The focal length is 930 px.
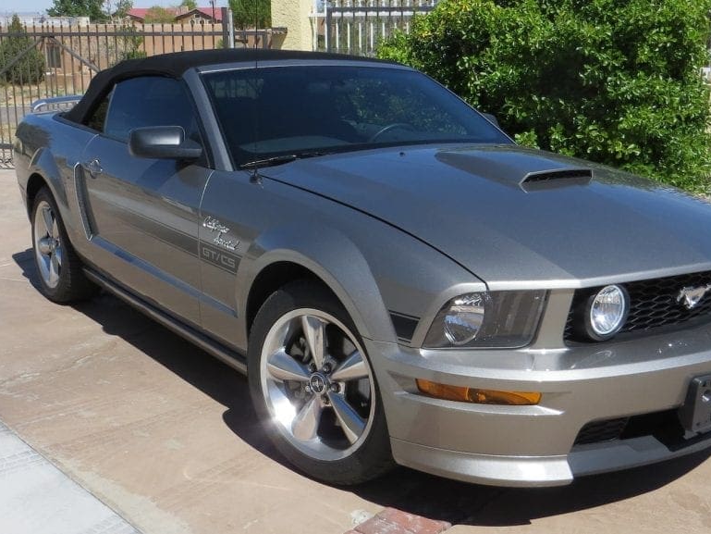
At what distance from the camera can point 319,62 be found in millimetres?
4634

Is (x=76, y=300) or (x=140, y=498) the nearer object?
(x=140, y=498)

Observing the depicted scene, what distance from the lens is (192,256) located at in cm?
407

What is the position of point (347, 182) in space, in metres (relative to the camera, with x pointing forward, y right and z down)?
(3.59, -0.03, -0.33)

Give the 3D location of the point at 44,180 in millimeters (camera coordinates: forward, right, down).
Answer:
(5603, -1849, -518)

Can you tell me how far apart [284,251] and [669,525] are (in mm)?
1688

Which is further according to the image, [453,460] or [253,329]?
[253,329]

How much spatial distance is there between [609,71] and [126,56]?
821cm

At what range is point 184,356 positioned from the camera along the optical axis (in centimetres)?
493

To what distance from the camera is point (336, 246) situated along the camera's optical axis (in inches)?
128

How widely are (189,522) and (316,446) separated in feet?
1.79

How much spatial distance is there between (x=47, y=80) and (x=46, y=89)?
176mm

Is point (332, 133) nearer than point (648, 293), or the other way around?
point (648, 293)

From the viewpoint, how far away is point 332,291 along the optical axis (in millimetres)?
3302

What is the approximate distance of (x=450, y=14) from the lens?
793cm

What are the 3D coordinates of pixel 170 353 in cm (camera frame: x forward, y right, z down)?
(499, -99, 46)

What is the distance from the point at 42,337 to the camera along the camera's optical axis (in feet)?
17.3

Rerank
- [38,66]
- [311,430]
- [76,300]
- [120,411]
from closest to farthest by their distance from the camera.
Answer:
[311,430] → [120,411] → [76,300] → [38,66]

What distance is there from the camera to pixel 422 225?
3155mm

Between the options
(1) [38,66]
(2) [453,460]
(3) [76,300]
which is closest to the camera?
(2) [453,460]

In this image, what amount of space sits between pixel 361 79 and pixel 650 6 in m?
3.28

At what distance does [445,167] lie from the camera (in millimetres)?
3806

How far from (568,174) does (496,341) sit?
3.68 feet
